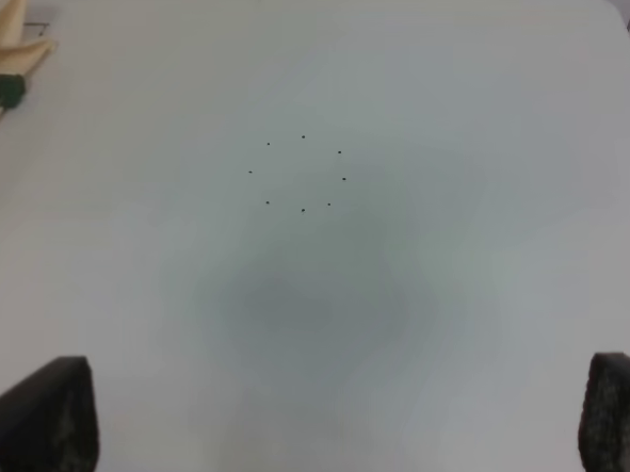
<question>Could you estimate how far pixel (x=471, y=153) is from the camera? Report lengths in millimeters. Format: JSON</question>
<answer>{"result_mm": 518}</answer>
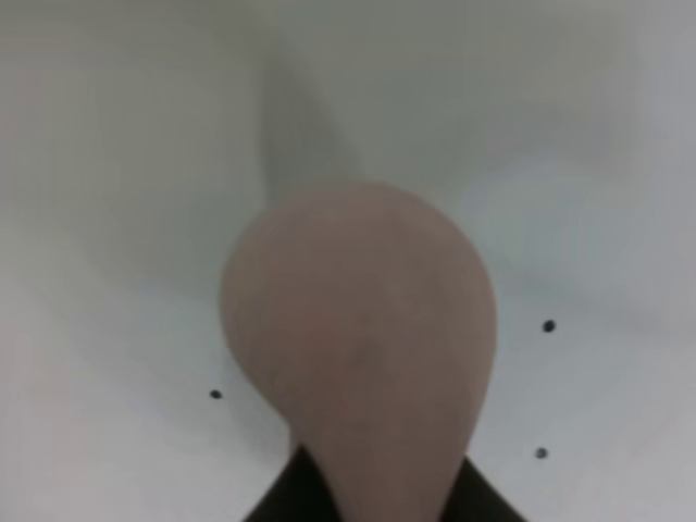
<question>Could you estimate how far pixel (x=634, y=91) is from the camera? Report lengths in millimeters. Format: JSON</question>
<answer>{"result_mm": 128}</answer>
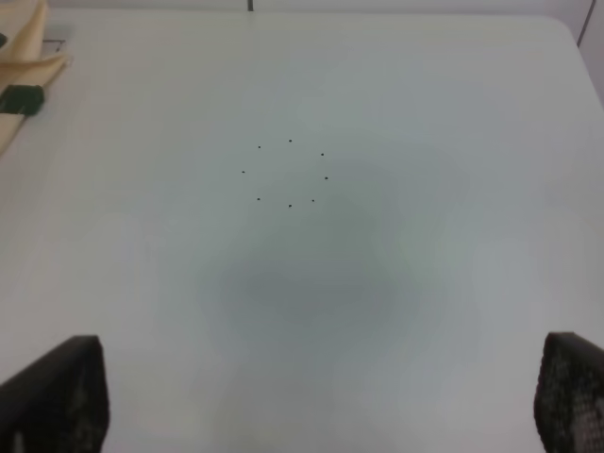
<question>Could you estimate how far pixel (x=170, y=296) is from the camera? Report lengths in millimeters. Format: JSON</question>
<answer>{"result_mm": 417}</answer>
